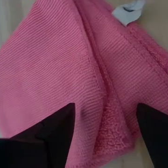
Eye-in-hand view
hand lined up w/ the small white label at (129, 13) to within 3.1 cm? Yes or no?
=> No
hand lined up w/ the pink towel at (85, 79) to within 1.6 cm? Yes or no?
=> No
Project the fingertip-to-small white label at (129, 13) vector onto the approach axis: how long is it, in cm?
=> Roughly 2.9 cm
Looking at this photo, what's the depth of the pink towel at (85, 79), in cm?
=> Roughly 11.9 cm
